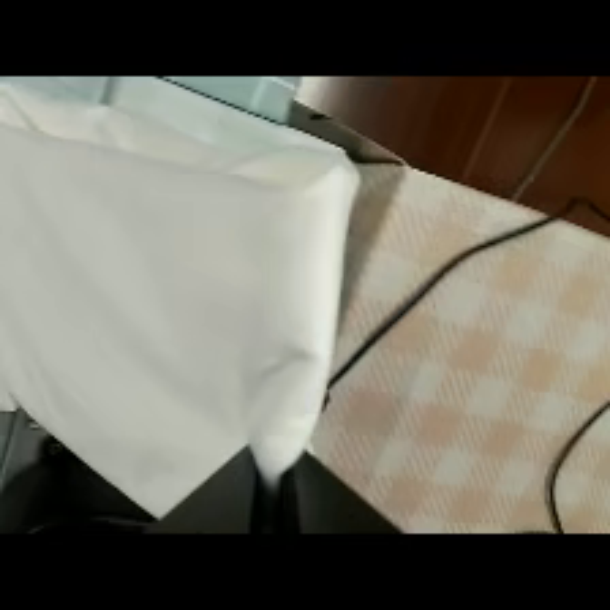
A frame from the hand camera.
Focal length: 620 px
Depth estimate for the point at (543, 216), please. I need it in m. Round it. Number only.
0.52
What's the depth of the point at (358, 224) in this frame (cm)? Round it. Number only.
46
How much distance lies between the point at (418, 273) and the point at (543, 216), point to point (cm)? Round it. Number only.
12
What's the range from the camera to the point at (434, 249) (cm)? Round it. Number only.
49
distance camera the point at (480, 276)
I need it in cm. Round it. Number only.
51
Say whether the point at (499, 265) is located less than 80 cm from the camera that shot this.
Yes.
